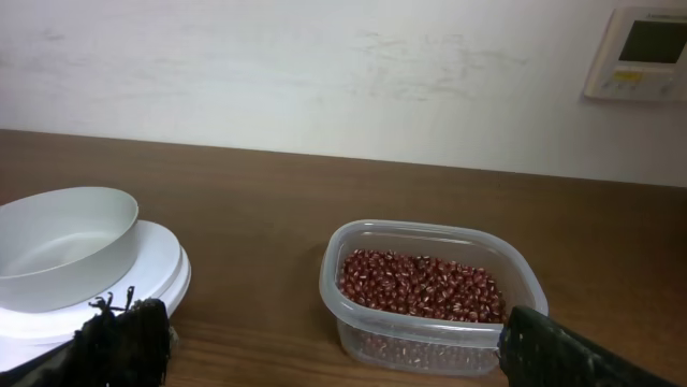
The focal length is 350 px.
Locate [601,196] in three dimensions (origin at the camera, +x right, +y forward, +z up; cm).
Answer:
(41.7, 55.2, -0.5)

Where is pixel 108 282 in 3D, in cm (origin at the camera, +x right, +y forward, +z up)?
(-17.9, 26.6, -6.9)

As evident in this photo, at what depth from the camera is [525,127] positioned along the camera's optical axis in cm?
57.4

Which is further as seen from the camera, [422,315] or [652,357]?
[652,357]

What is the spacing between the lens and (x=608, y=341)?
0.999 feet

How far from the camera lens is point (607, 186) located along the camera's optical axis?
1.919ft

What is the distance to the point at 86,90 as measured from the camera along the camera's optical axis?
2.020 ft

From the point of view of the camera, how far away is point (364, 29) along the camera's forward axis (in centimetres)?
52.9

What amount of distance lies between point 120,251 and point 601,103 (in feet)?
2.200

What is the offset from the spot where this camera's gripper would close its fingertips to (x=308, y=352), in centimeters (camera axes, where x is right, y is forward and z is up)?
(-2.6, 18.6, -9.4)

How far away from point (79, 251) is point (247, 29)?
1.305 feet

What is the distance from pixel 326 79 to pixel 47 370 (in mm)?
554

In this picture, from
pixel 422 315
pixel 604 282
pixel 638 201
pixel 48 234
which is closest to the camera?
pixel 422 315

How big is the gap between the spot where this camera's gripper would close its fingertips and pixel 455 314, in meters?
0.193

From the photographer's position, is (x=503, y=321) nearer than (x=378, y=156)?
Yes

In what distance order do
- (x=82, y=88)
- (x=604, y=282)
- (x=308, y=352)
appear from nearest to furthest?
(x=308, y=352) < (x=604, y=282) < (x=82, y=88)

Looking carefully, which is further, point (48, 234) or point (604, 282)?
point (604, 282)

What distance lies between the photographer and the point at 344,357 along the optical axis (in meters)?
0.278

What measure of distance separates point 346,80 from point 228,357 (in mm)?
440

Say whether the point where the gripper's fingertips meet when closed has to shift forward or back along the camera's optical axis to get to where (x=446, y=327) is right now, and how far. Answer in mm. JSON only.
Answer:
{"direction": "forward", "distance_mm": 125}

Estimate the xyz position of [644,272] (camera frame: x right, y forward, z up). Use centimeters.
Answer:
(34.4, 39.1, -9.0)

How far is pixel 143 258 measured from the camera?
30.4 cm

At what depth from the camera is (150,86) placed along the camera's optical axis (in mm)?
602

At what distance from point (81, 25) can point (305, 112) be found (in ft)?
1.282

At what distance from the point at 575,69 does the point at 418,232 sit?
1.389ft

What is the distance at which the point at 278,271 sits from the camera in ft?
1.189

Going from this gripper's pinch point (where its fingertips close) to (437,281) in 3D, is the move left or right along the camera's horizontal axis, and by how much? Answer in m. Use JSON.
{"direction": "right", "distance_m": 0.080}
